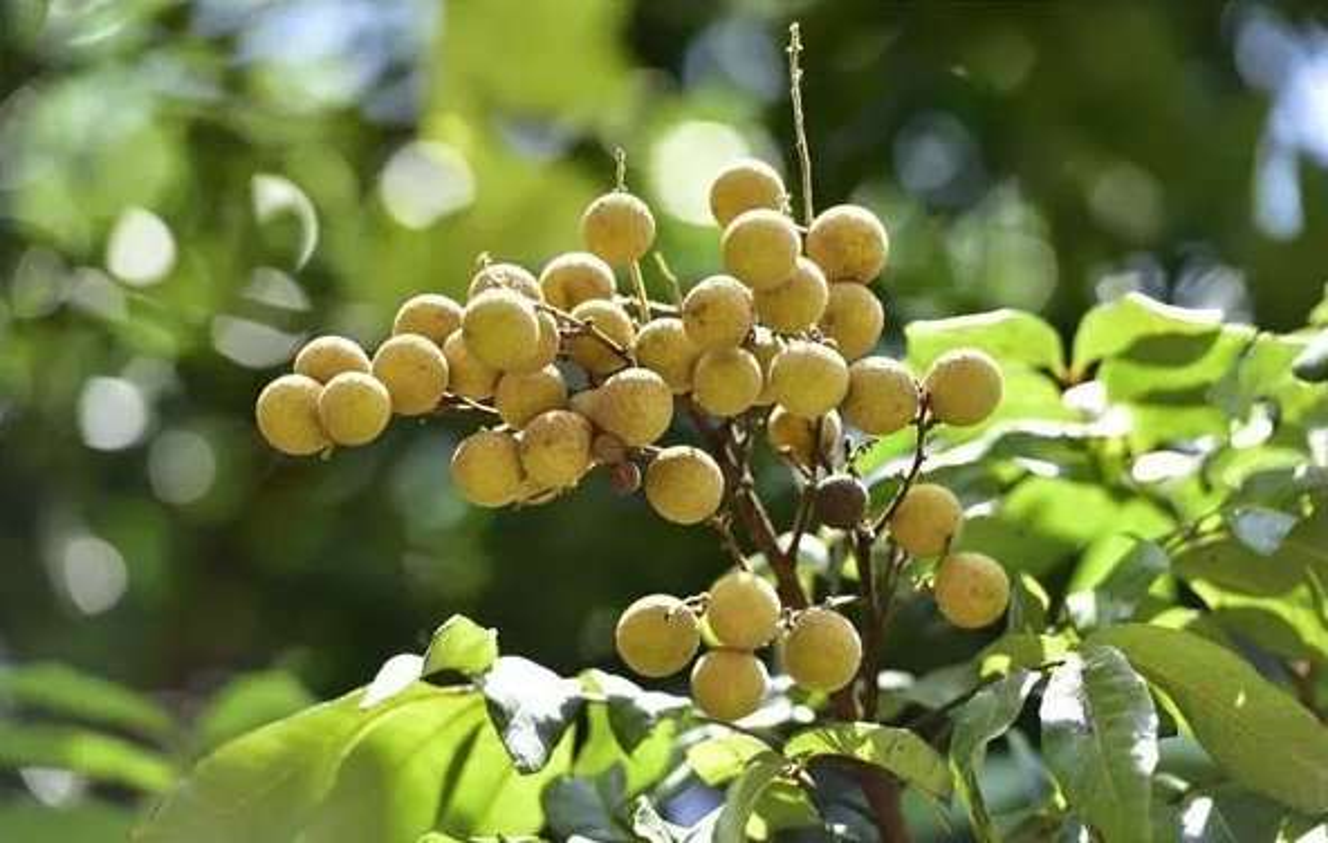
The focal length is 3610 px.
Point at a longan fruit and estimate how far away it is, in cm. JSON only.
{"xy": [656, 635], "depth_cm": 111.7}
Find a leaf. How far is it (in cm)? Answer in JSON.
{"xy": [878, 752], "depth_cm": 108.9}
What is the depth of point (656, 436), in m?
1.087
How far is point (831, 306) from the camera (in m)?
1.131
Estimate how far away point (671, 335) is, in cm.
110.0
